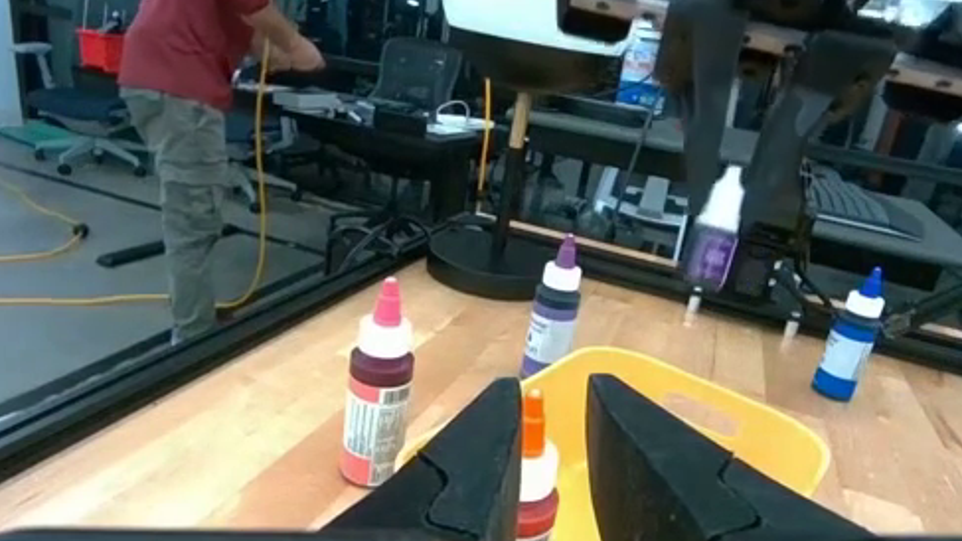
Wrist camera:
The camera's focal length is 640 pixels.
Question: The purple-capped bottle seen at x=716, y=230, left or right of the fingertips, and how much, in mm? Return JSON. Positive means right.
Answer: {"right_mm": 75}

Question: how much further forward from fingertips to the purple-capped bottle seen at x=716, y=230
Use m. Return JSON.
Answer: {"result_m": 0.150}

